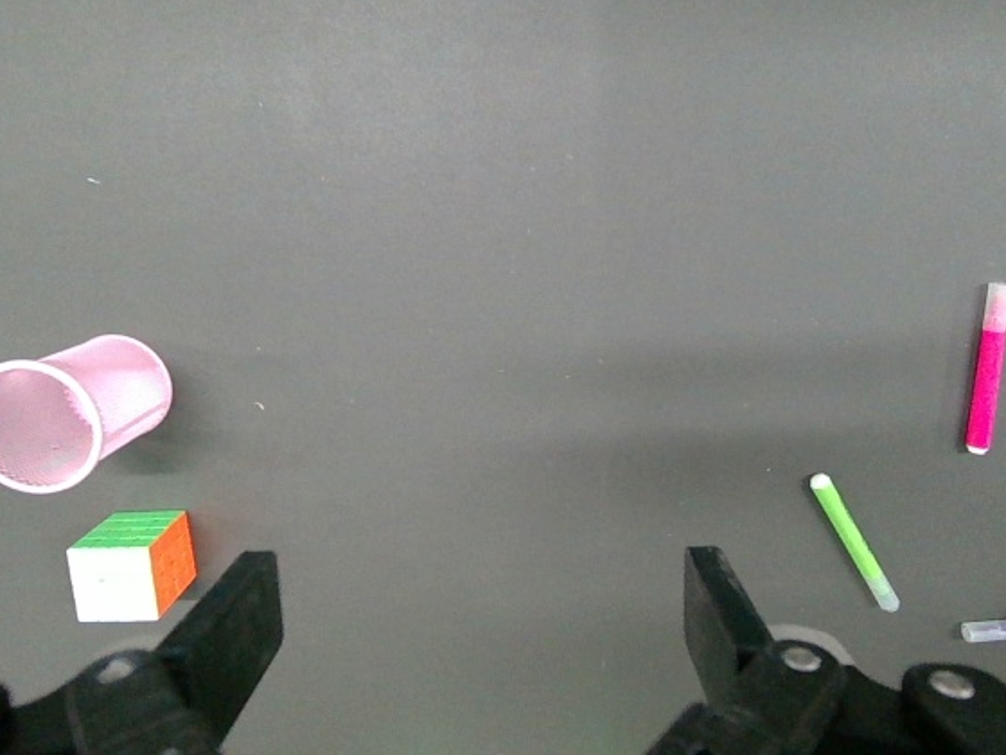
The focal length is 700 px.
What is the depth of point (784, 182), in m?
0.502
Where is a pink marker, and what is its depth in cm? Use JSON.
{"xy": [992, 349], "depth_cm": 51.4}
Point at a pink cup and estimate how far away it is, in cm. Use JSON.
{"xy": [42, 421], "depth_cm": 48.9}
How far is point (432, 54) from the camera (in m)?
0.489
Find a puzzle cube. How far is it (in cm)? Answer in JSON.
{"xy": [133, 565], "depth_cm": 50.8}
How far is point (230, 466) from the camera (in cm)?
55.2
